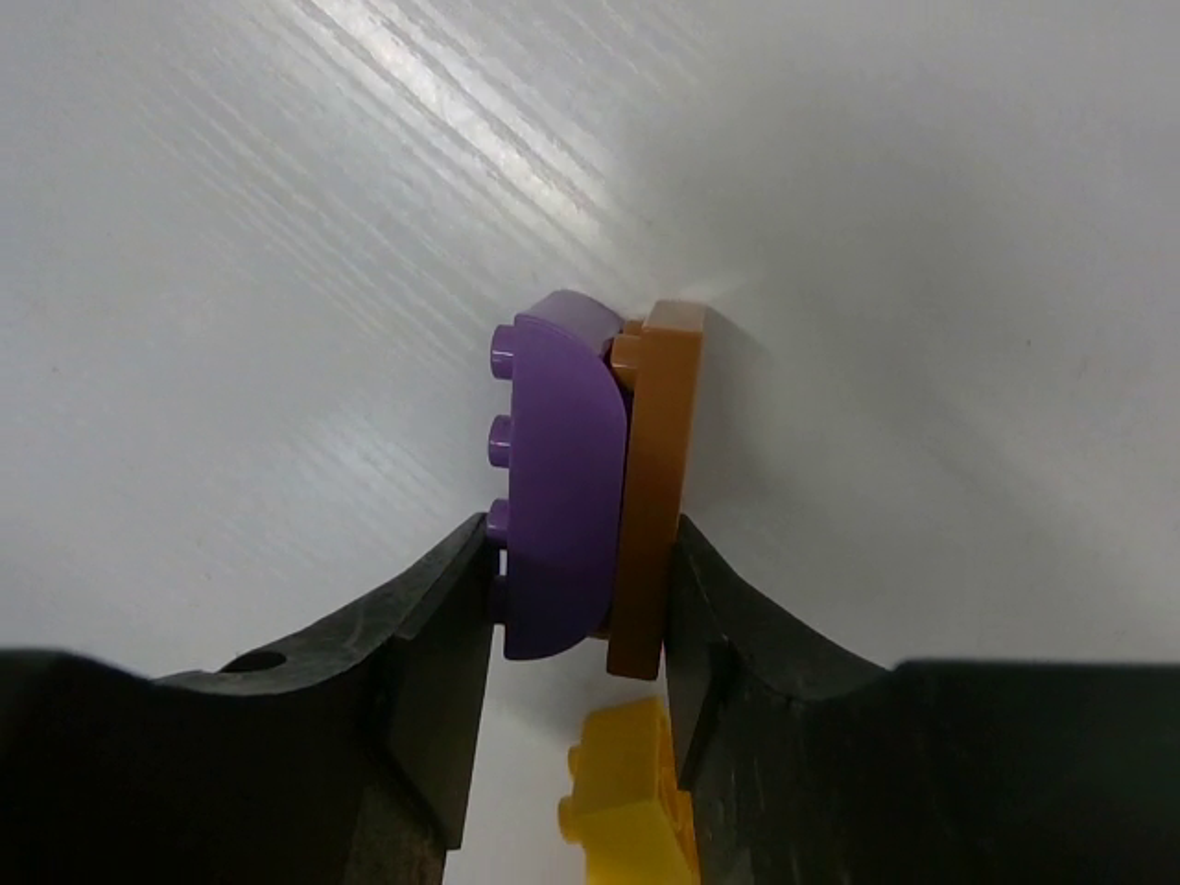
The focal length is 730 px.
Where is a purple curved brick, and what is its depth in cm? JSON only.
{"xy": [559, 447], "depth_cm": 11.8}
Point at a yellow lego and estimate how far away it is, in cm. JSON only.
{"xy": [629, 815], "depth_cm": 14.3}
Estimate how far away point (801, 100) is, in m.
0.129
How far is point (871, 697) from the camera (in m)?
0.039
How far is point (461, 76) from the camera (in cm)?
13.2
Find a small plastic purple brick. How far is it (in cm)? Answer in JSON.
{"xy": [506, 332], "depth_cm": 11.4}
